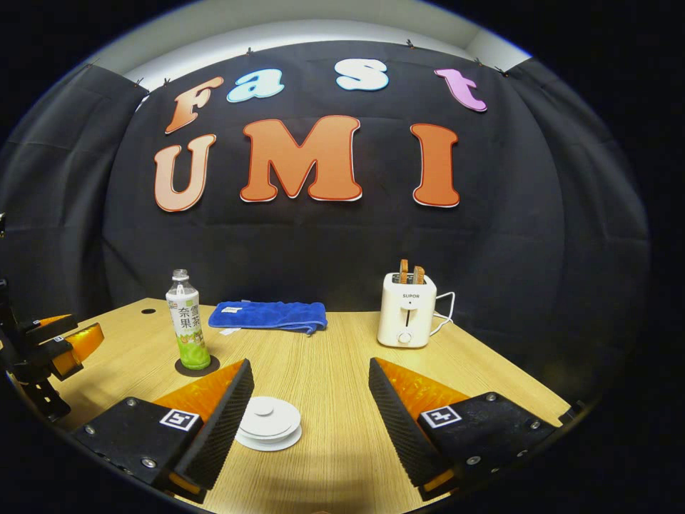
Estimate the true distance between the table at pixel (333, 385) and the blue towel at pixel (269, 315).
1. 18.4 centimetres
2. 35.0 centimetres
2

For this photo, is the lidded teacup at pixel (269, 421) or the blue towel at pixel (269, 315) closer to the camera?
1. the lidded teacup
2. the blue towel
1

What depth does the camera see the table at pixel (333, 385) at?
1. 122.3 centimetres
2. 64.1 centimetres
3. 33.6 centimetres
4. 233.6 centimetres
3

